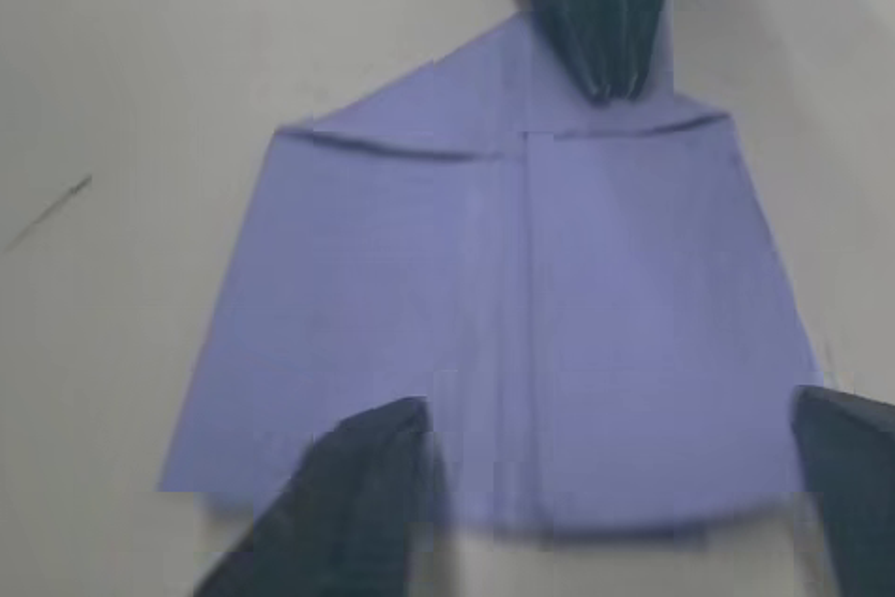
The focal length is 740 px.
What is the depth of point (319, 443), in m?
0.09
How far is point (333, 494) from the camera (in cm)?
7.4
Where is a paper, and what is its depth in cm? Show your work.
Location: (539, 261)
Endpoints: (234, 251), (790, 296)
Apparent size = √((790 - 234)² + (296 - 251)²) = 558 px
Real size ≈ 9.3 cm
Depth = focal length · real size / apparent size = 740 · 9.3 / 558 = 12.3 cm
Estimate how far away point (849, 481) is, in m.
0.09
